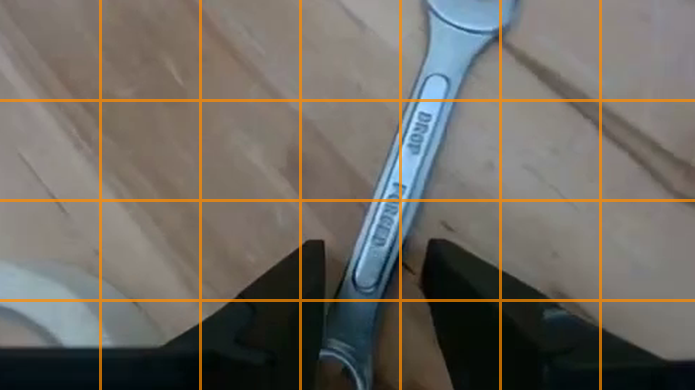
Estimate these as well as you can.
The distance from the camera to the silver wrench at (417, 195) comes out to 0.093m.
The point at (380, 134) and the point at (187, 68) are 0.046m apart.
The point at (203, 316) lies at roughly 0.095m from the camera.
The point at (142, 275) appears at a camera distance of 0.096m.
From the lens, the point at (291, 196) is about 0.096m away.
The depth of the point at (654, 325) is 0.088m.
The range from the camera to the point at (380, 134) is 0.096m.
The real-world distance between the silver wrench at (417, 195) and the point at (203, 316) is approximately 0.051m.
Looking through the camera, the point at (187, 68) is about 0.102m away.
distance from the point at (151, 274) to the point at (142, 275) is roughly 0.002m
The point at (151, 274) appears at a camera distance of 0.096m.
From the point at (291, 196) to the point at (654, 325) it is 0.074m.
